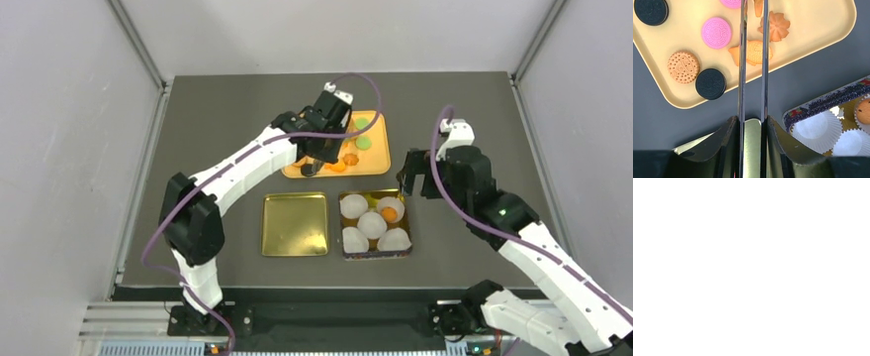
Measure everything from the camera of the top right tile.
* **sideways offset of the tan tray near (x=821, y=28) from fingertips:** right 4.0 in
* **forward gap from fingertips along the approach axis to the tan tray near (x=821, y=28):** 6.4 in
